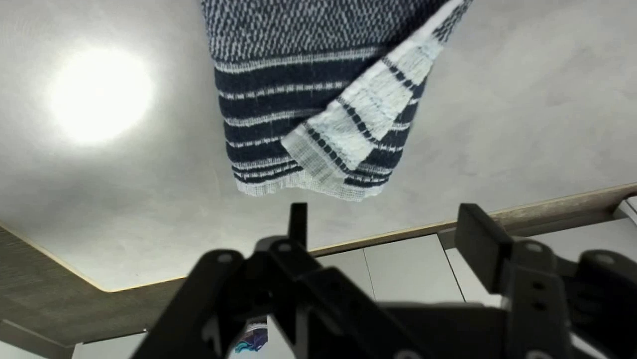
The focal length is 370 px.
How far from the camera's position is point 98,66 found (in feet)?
0.701

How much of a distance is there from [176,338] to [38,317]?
8.277 ft

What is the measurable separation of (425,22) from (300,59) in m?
0.068

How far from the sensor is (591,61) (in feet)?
0.842

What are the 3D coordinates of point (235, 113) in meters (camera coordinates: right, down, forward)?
(-0.053, -0.042, 0.227)

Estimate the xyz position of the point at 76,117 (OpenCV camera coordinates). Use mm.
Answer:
(-158, -41, 238)

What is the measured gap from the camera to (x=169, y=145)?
0.871 ft

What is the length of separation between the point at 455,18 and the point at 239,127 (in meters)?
0.139

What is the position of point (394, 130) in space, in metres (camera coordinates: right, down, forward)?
(0.051, -0.034, 0.247)

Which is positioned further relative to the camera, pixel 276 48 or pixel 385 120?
pixel 385 120

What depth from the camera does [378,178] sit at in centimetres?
27.2

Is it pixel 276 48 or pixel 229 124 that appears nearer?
pixel 276 48

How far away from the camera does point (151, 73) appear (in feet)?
0.727

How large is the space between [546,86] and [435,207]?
5.80 inches

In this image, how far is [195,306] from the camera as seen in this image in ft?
0.303

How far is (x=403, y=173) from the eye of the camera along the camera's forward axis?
322 millimetres

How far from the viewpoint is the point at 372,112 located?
0.734 ft

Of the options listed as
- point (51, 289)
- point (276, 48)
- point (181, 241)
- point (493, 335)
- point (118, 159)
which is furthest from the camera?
point (51, 289)

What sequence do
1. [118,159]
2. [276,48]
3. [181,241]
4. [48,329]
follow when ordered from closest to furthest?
[276,48], [118,159], [181,241], [48,329]

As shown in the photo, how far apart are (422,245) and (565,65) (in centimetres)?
164.1

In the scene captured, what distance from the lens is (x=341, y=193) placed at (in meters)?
0.278

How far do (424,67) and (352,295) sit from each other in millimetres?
151
